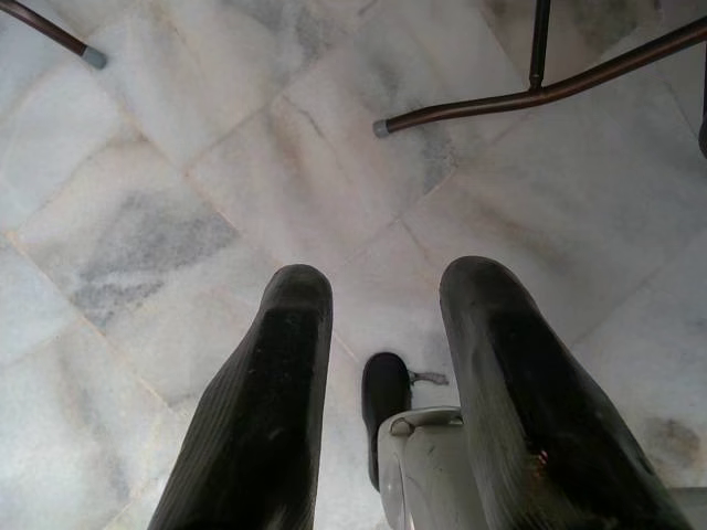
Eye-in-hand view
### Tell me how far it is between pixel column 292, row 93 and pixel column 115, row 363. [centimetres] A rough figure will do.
roughly 49 centimetres

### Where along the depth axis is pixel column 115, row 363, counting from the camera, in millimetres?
roughly 645 millimetres

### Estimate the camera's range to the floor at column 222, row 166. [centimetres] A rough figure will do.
roughly 69 centimetres

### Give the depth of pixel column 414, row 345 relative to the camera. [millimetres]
roughly 659 millimetres

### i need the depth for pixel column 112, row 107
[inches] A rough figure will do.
roughly 27 inches

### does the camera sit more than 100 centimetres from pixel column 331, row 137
no

